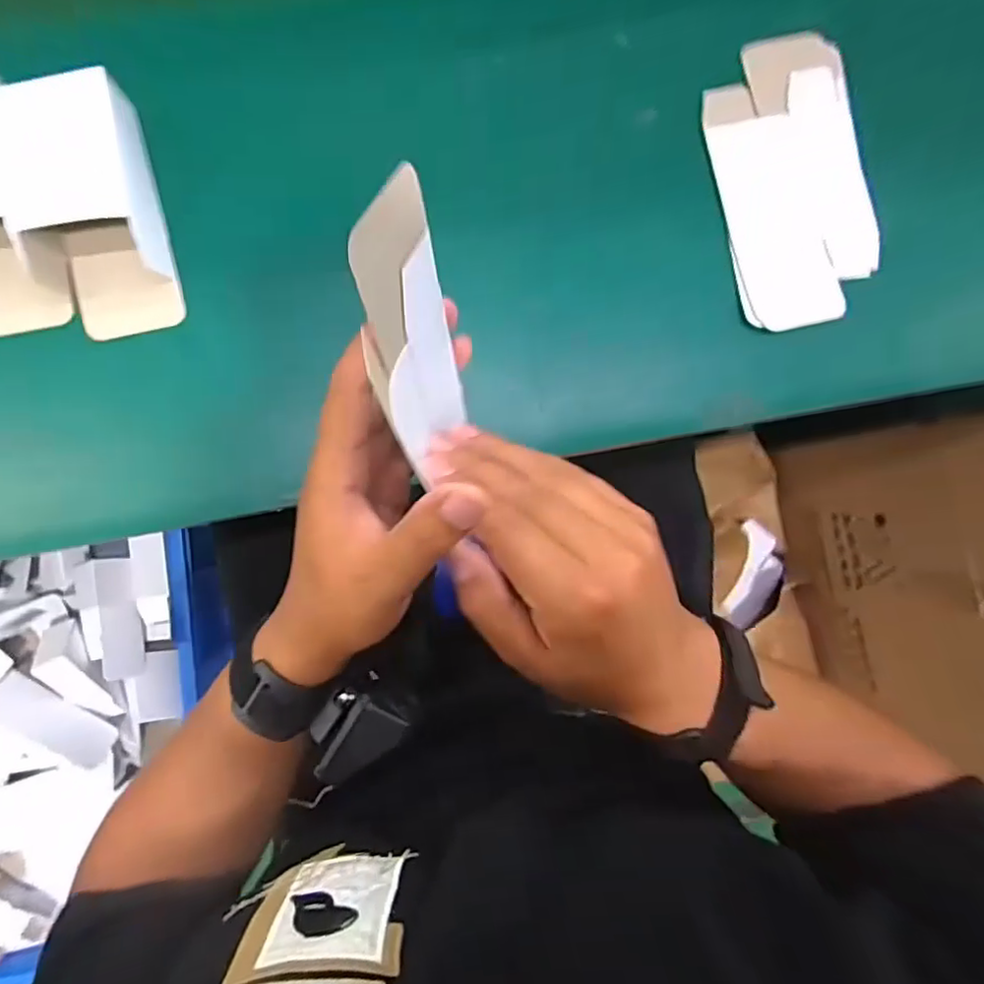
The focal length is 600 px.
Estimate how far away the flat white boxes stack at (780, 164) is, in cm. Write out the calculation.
Edge pixels: (764, 39), (825, 323)
Physical span ≈ 20.3 cm
Span in pixels = √((825 − 764)² + (323 − 39)²) = 290 px
Depth = focal length × physical span ÷ span in pixels = 600 × 20.3 ÷ 290 = 42.0 cm
